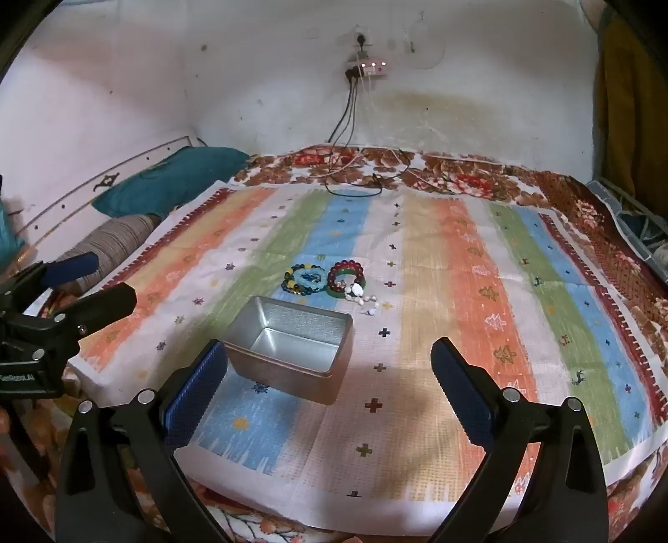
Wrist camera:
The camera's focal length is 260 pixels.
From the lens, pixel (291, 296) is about forty-four centimetres away.
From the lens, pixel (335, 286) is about forty-four centimetres away.
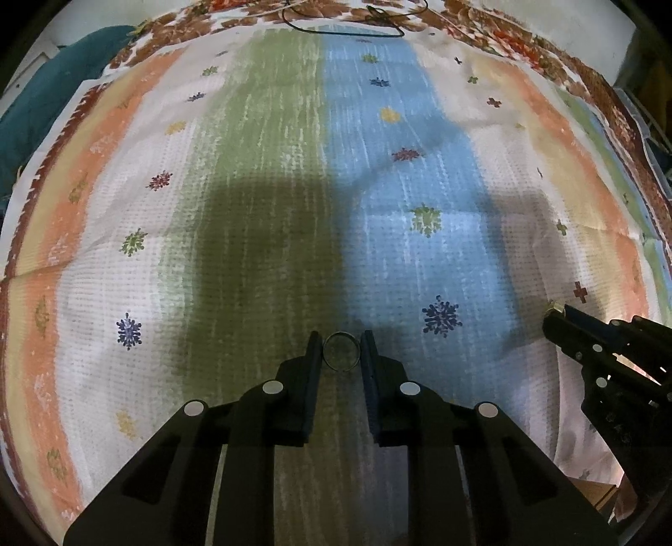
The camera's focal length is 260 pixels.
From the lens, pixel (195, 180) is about fifteen centimetres away.
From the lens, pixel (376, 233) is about fourteen centimetres away.
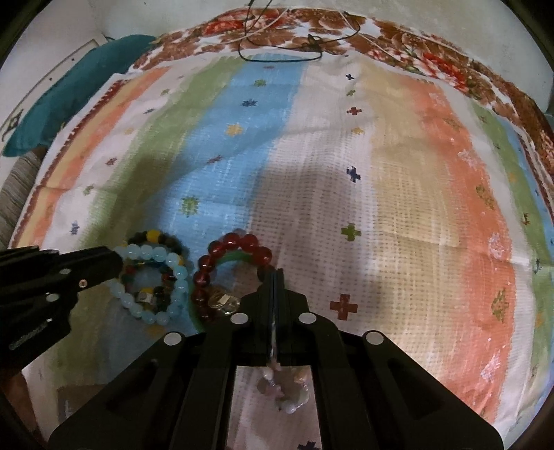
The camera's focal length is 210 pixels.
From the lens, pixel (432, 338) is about twelve centimetres away.
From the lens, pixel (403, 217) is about sixteen centimetres away.
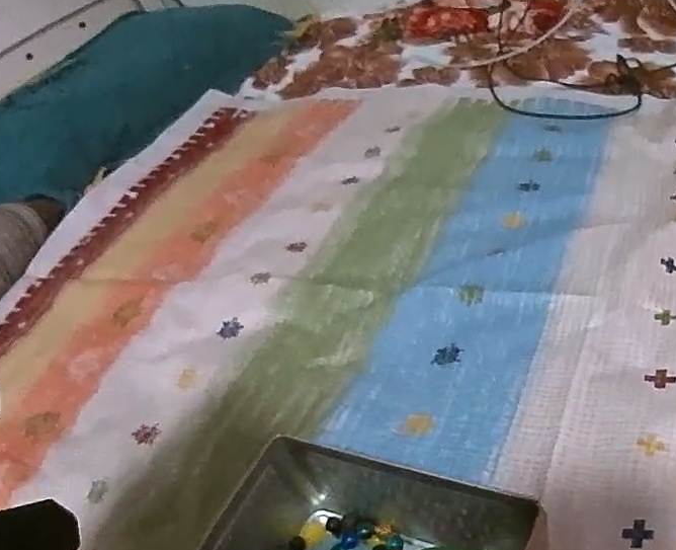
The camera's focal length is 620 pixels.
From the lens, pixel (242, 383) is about forty-four centimetres away.
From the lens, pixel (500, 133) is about sixty-seven centimetres away.
